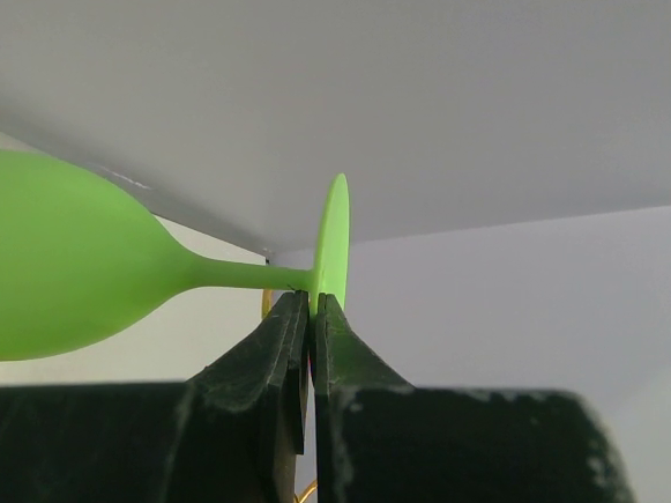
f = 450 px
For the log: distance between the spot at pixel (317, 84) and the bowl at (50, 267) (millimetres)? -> Approximately 327 millimetres.
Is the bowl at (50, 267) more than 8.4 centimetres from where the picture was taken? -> yes
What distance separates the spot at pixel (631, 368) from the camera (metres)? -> The spot at pixel (631, 368) sits about 0.850 metres away.
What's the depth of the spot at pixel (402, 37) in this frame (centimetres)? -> Depth: 35.5 centimetres.
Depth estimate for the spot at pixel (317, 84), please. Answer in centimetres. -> The camera is 41.4 centimetres from the spot at pixel (317, 84).
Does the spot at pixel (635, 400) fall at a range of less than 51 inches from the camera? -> yes
